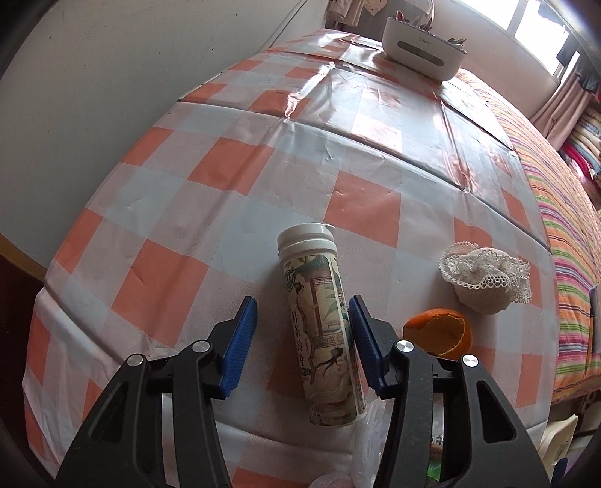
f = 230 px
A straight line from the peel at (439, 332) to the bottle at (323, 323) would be 7cm long.
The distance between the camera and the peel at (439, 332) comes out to 11cm.
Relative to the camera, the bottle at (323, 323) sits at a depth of 10cm.
